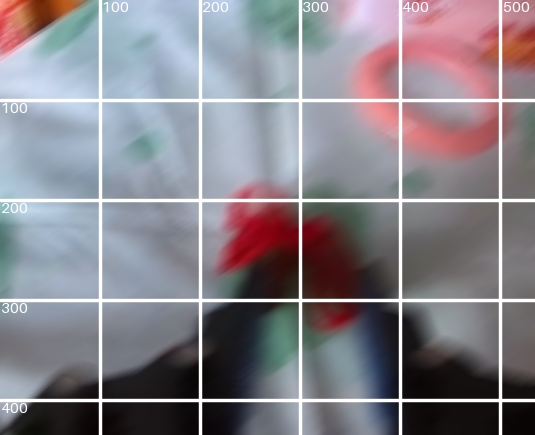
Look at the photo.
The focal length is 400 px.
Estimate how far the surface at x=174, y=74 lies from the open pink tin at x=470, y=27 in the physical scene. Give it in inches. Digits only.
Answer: 6
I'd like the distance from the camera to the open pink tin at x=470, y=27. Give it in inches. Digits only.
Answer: 7
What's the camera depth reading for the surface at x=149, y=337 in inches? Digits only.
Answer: 4
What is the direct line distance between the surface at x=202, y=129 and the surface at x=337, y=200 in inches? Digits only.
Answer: 2
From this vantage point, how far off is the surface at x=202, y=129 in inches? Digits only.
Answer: 6
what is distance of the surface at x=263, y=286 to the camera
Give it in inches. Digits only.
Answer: 4
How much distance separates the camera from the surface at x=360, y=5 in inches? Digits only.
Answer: 8
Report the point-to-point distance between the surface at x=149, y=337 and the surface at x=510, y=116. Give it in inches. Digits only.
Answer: 8
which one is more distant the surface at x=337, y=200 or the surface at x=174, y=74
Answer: surface at x=174, y=74
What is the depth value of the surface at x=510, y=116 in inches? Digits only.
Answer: 7
